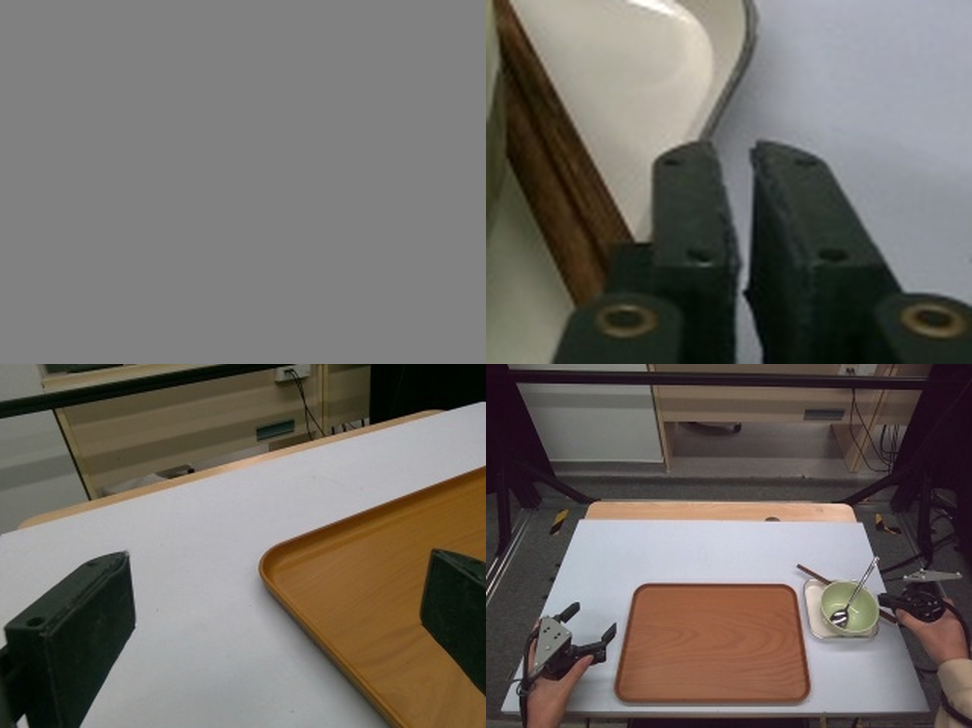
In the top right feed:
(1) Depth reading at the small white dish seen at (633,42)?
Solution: approx. 16.3 centimeters
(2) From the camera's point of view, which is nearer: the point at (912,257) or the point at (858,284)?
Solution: the point at (858,284)
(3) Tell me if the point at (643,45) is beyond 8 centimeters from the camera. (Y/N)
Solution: Y
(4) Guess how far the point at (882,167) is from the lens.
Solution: approx. 15.5 centimeters
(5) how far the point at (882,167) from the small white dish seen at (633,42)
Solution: approx. 6.1 centimeters
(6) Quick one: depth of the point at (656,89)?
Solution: approx. 15.9 centimeters
